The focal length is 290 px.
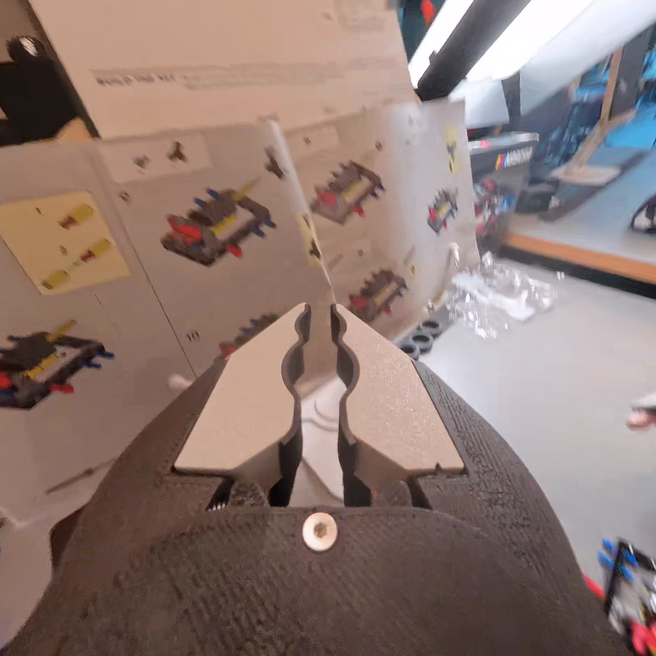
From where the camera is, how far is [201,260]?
0.627ft

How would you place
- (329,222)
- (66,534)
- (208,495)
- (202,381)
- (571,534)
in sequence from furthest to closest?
(66,534)
(571,534)
(329,222)
(202,381)
(208,495)

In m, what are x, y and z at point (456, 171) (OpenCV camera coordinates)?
(0.150, -0.182, 0.346)

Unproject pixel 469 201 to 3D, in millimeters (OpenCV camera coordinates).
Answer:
(177, -158, 370)

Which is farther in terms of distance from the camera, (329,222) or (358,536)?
(329,222)

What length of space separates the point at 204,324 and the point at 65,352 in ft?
0.26

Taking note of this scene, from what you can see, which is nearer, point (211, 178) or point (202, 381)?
point (202, 381)

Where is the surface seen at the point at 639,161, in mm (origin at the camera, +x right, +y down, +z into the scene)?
(1143, -612, 1100)

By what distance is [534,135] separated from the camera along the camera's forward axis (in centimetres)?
55.2

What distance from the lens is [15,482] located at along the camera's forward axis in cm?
17.3

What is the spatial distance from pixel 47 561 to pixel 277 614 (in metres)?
0.44

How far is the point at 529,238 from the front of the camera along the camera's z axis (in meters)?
0.67

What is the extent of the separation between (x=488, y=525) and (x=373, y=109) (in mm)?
296

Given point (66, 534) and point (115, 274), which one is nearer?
point (115, 274)

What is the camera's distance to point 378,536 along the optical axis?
0.161 ft

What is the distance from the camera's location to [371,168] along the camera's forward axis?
0.26 metres

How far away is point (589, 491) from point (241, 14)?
539 millimetres

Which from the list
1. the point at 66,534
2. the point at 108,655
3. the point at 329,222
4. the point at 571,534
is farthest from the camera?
the point at 66,534

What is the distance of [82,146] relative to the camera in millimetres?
147

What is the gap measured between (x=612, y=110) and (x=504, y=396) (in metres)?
0.96

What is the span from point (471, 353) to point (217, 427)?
0.50 meters

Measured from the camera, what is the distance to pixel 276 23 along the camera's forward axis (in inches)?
8.56

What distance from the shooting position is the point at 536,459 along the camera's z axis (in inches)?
13.81
